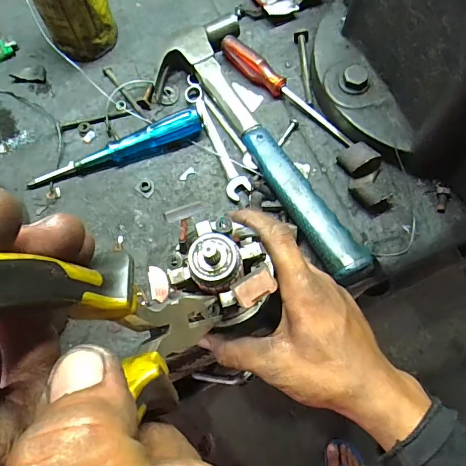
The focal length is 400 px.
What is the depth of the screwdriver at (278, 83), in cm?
44.5
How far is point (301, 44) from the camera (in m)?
0.455
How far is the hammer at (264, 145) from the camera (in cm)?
41.7
